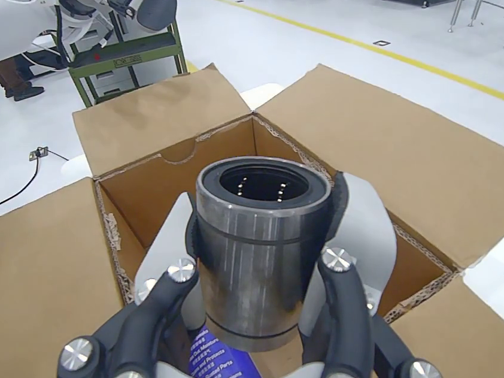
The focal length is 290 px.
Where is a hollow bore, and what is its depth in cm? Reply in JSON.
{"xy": [252, 275], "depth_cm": 10.0}
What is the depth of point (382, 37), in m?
2.41
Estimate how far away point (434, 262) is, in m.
0.22
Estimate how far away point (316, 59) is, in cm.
221.6
